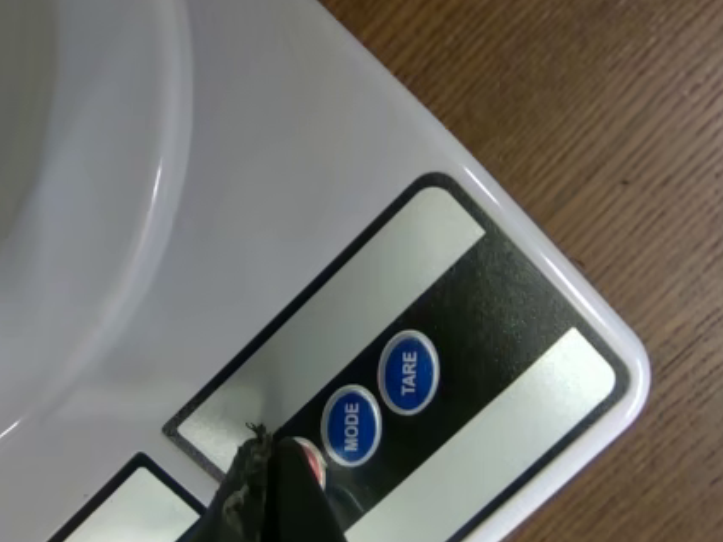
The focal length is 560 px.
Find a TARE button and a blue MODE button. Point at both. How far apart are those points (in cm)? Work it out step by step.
TARE button: pixel (408, 360), depth ≈ 10.0 cm
Blue MODE button: pixel (352, 415), depth ≈ 10.2 cm
Difference across the image ≈ 1.4 cm
Depth difference = 10.2 - 10.0 = 0.2 cm
Straight-line distance = sqrt(difference across the image^2 + depth difference^2) = sqrt(1.4^2 + 0.2^2) = 1.4 cm
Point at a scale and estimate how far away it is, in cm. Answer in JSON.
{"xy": [343, 304], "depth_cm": 9.9}
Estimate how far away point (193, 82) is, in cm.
9.6
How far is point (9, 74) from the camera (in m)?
0.08
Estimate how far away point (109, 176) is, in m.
0.09
